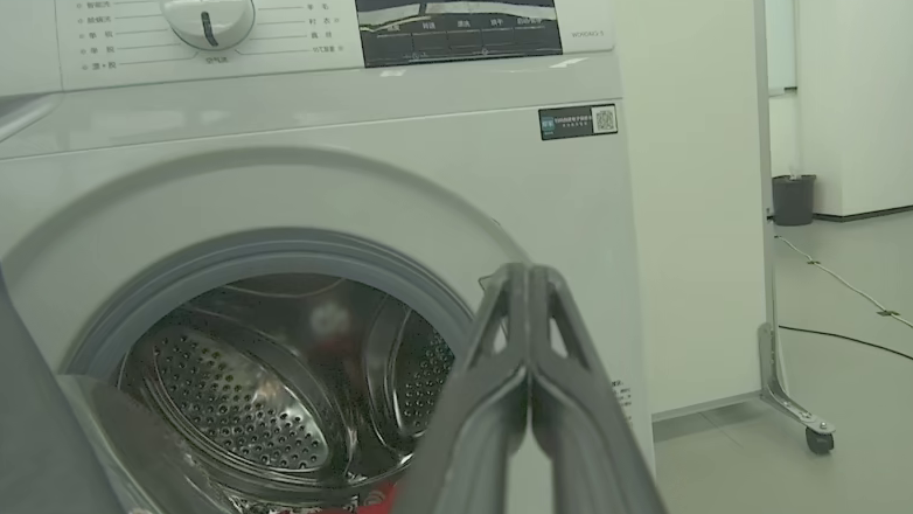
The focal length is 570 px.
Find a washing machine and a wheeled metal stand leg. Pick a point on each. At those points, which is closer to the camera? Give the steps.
Washing machine: at (249, 137), depth ≈ 35.6 cm
Wheeled metal stand leg: at (773, 388), depth ≈ 117.2 cm
Depths: 35.6 < 117.2
Closer to the camera: washing machine
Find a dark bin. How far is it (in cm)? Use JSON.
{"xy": [788, 187], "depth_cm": 278.6}
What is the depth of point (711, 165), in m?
1.084
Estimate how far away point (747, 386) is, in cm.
116.9
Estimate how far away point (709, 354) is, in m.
1.133
